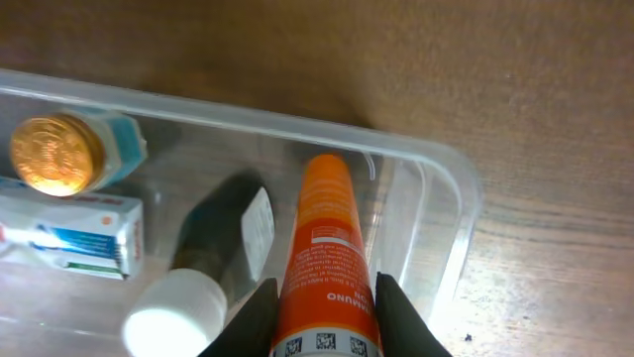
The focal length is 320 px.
### The gold cap seen at (57, 153) stays put while the orange tube is moved to it. Is that move closer to the camera or farther from the camera?
(A) closer (B) farther
(B) farther

### width of the gold cap seen at (57, 153) less than 57 mm?
(A) No (B) Yes
(B) Yes

### quick one: does the gold cap seen at (57, 153) move right or left to get to the orange tube?
(A) right (B) left
(A) right

### The container seen at (414, 178) needs to end up where the orange tube seen at (327, 321) is; how far left/right, up/down and forward/back should it go by the camera's axes?
(A) left 61 mm, up 32 mm and back 134 mm (B) right 61 mm, down 32 mm and back 134 mm (C) right 61 mm, up 32 mm and back 134 mm (D) left 61 mm, down 32 mm and back 134 mm
(D) left 61 mm, down 32 mm and back 134 mm

### Which direction in the image, down or up, should the gold cap seen at (57, 153) be moved toward the orange tube?
(A) up (B) down
(B) down

